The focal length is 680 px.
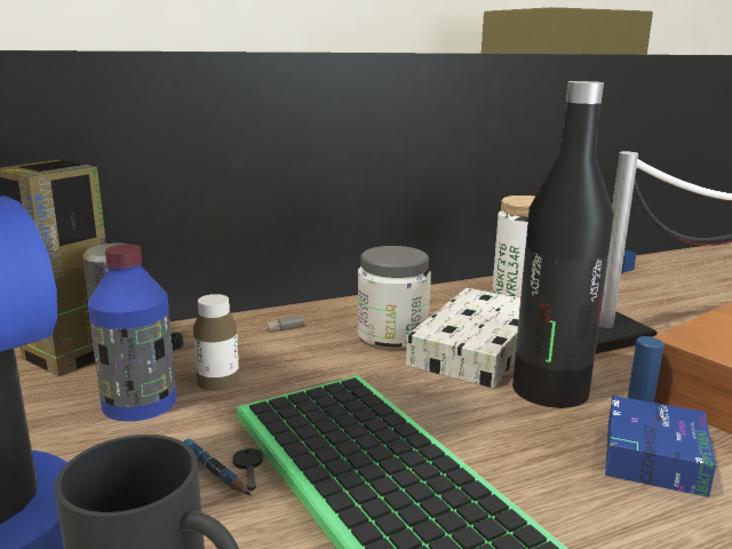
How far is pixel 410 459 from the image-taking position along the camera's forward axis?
541mm

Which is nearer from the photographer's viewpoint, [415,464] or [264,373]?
[415,464]

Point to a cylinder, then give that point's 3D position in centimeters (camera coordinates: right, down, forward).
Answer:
(645, 368), at (26.2, 8.8, 63.5)

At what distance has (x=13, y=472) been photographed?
1.438 ft

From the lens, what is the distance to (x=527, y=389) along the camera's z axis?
2.175 ft

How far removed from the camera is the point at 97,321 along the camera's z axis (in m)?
0.59

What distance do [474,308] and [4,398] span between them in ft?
1.69

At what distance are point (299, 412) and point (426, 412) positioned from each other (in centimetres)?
12.3

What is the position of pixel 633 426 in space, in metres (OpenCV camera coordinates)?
(0.224, 0.127, 0.568)

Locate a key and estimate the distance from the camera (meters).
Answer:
(248, 463), 0.555 meters

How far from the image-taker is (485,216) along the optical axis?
112.1 centimetres

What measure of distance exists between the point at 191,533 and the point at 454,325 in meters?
0.43

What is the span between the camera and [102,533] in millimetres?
343

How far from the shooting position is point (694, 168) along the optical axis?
50.45 inches

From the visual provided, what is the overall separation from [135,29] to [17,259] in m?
2.42

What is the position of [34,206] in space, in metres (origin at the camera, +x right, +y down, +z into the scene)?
(-0.314, -0.065, 0.642)

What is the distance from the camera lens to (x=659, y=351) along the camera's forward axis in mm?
629

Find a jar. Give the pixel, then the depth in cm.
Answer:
(392, 295), 74.5 cm

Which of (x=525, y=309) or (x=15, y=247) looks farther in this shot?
(x=525, y=309)

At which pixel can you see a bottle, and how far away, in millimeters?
(132, 340), 596 millimeters
